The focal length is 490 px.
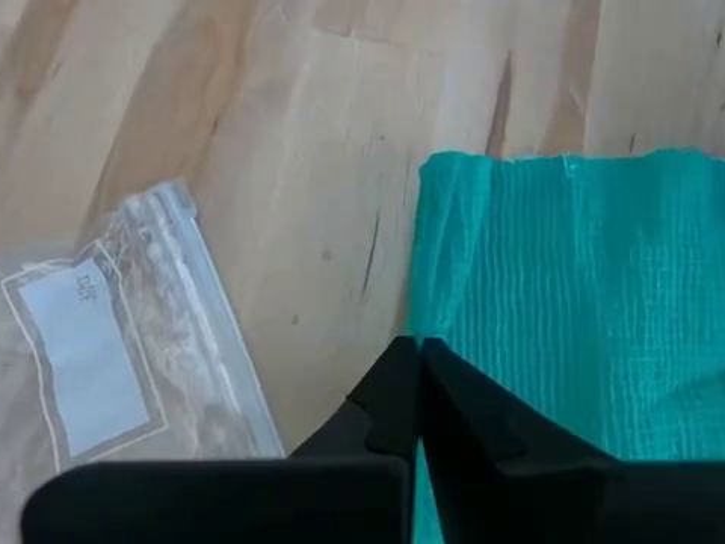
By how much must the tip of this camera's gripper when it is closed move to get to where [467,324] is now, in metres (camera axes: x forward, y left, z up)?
(0.014, -0.014, 0.006)

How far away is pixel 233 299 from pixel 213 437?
0.03 metres

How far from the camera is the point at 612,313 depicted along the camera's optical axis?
121mm

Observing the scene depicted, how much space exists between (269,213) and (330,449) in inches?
3.43

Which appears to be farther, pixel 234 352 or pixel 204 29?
pixel 204 29

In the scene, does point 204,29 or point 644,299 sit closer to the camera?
point 644,299

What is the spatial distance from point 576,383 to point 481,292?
0.104 feet

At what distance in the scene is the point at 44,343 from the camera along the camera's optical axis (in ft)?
0.41

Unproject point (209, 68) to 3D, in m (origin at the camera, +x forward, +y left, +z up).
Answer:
(0.148, 0.046, 0.061)

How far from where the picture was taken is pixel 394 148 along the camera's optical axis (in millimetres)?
140

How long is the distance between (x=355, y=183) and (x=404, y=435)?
3.44 inches

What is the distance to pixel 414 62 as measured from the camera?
0.483ft

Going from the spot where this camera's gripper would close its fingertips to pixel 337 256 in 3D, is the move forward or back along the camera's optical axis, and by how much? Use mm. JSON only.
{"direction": "forward", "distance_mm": 23}

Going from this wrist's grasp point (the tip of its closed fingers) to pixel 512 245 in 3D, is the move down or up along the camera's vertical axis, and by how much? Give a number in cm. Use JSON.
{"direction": "up", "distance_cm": 2.6}

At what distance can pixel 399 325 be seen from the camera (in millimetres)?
127

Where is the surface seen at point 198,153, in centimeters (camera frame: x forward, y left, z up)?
(14.1, 4.7, 3.4)

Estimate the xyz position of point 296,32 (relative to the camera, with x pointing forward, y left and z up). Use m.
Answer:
(0.150, 0.020, 0.074)

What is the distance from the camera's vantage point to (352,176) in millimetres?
138

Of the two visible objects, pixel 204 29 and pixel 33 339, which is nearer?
pixel 33 339

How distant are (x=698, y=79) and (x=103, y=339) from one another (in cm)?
18.5

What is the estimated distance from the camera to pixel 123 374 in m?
0.12

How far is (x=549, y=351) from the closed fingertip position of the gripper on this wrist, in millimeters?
35

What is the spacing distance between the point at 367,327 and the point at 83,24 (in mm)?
129

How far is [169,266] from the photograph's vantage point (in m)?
0.13

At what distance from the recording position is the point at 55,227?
0.444 feet
